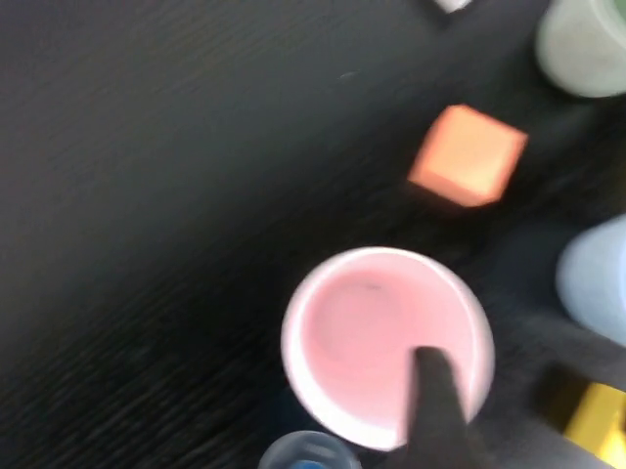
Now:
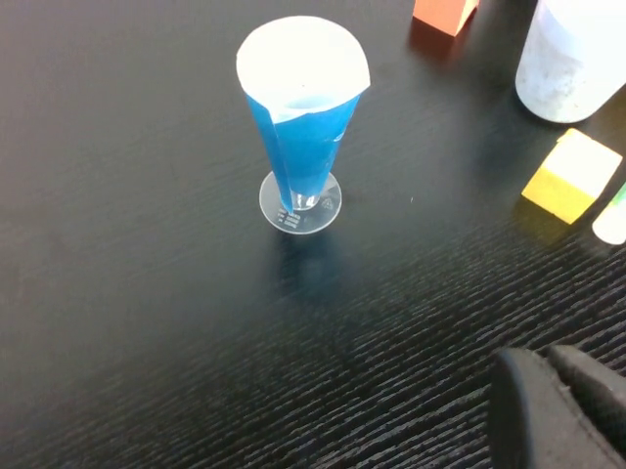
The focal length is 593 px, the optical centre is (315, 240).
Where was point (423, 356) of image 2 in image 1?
out of view
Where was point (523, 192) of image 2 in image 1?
[573, 413]
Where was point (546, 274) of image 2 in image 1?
out of view
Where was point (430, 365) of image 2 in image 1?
out of view
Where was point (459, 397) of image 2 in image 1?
out of view
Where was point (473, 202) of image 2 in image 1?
[515, 430]
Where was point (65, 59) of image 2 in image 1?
out of view
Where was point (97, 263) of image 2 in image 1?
out of view
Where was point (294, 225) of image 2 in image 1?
out of view
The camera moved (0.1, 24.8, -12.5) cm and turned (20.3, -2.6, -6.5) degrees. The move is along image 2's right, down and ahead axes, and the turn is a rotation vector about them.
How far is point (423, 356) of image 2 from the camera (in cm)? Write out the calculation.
Same point in image 1: out of view, so can't triangulate
Depth by eye ≈ 34.5 cm
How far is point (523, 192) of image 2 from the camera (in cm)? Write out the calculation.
Same point in image 1: (573, 413)
Lens distortion: small
Without the rotation = (573, 413) rotated by (-20.3, 2.6, 6.5) degrees = (624, 728)
Disparity in y = 728 - 192 = 536 px
Pixels from centre = 728 - 240 = 488 px
Depth = (focal length * move down - pixels from centre * move ahead) / disparity = (593 * 24.8 - 488 * (-12.5)) / 536 = (14706.4 - (-6100)) / 536 = 20806.4 / 536 = 38.8 cm
